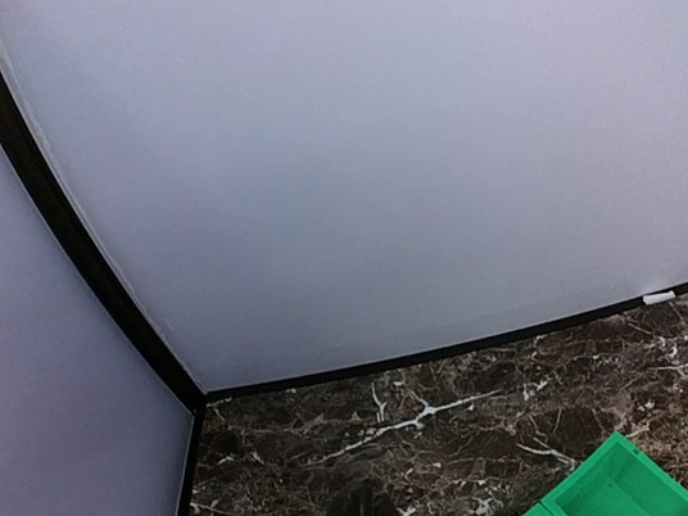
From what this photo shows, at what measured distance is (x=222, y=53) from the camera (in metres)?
0.405

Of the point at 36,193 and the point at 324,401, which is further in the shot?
the point at 324,401

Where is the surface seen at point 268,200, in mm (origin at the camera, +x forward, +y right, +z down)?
(511, -88, -67)

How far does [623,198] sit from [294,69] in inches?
17.99

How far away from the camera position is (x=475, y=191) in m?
0.512

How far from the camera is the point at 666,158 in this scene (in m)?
0.481

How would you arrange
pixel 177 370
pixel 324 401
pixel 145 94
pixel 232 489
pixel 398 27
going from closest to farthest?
pixel 398 27 < pixel 145 94 < pixel 232 489 < pixel 324 401 < pixel 177 370

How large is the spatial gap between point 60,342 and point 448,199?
507 millimetres

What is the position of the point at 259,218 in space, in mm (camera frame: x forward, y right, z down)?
(526, -101, -48)

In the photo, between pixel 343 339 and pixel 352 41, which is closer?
pixel 352 41

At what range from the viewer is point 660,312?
57.0 cm

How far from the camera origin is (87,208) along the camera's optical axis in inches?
19.77

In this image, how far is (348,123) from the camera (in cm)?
45.9

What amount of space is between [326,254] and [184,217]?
0.186 metres

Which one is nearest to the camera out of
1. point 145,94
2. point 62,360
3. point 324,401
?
point 145,94

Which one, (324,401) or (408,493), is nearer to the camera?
(408,493)

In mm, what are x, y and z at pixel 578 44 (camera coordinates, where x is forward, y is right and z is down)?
(402, 257, -240)

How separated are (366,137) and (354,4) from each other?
14.6 centimetres

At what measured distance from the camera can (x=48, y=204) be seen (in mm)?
467

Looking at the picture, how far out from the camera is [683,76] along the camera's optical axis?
1.346ft

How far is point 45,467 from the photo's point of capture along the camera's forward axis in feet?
1.194

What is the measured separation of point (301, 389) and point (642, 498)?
504 millimetres

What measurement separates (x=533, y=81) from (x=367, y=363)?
47.6 centimetres
